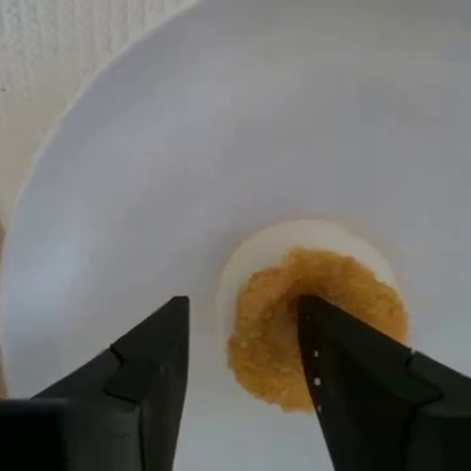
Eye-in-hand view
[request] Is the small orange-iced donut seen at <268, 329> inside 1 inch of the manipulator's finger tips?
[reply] Yes.
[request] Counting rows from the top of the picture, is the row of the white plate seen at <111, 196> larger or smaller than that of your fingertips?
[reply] Smaller.
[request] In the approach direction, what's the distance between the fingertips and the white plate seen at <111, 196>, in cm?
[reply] 2.0
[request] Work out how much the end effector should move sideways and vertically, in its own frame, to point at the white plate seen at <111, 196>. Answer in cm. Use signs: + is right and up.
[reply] -3.3, 2.6
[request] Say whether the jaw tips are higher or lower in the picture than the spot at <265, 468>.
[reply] Higher.
